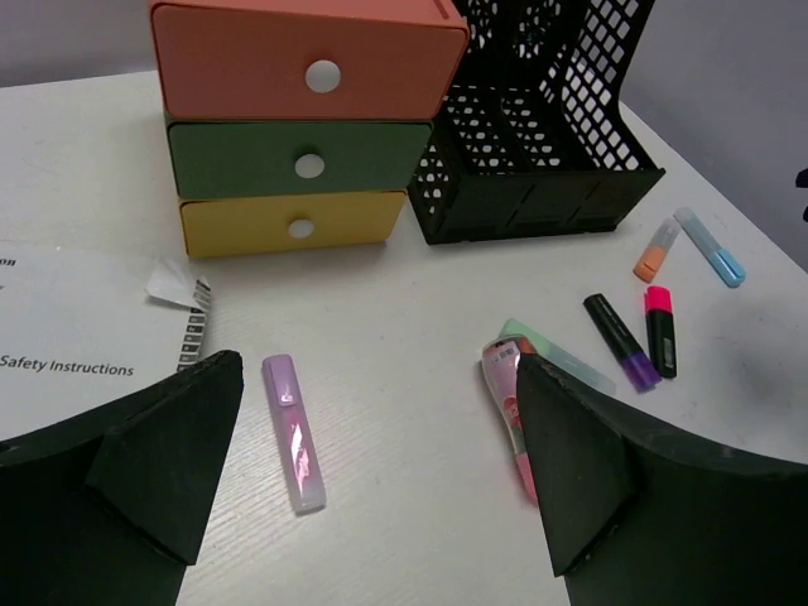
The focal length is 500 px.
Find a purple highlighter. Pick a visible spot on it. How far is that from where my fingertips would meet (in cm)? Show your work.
Where the fingertips would meet: pixel (376, 363), depth ≈ 14.9 cm
Purple highlighter: pixel (296, 447), depth ≈ 35.4 cm
Forward = object depth − fingertip depth = 35.4 − 14.9 = 20.5 cm
Right of the fingertips ≈ -6.5 cm
Down from the fingertips ≈ 8.3 cm
Total distance = √(forward² + right² + down²) = √(20.5² + (-6.5)² + 8.3²) = 23.1 cm
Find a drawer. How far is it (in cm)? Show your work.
Position in the image: (259, 59)
Opposite edges: (158, 59), (458, 59)
Span in pixels = 458 − 158 = 300 px
Actual span ≈ 18.7 cm
Depth = focal length × actual span ÷ span in pixels = 500 × 18.7 ÷ 300 = 31.2 cm
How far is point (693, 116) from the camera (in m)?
0.740
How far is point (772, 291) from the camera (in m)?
0.610
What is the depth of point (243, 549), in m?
0.323
